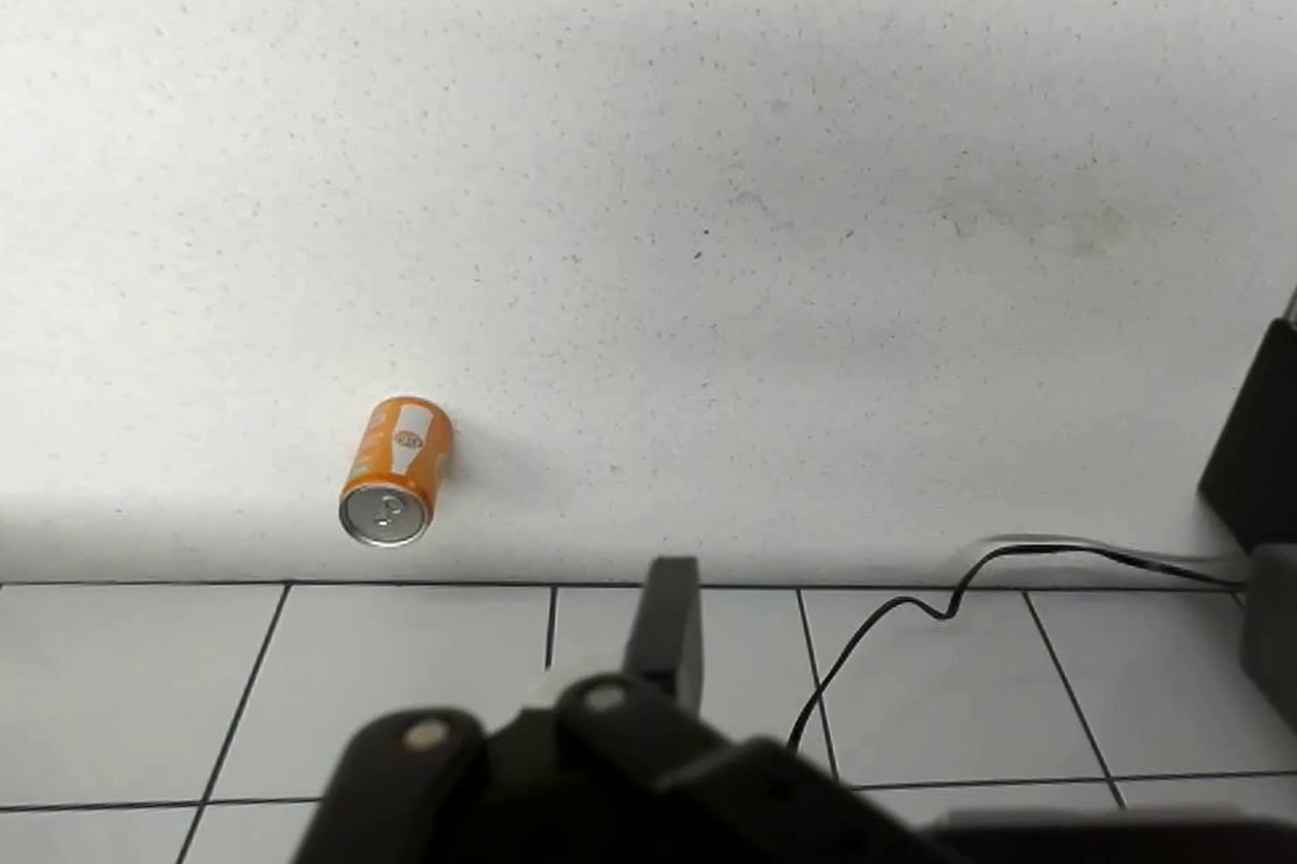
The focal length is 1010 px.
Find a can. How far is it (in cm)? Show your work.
Position in the image: (386, 496)
Edge pixels: (354, 457), (439, 486)
Apparent size = √((439 - 354)² + (486 - 457)²) = 90 px
Actual size ≈ 5.5 cm
Depth = focal length · actual size / apparent size = 1010 · 5.5 / 90 = 61.7 cm
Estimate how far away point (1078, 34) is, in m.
0.620
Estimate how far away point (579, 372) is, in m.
0.715
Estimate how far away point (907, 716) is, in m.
0.761
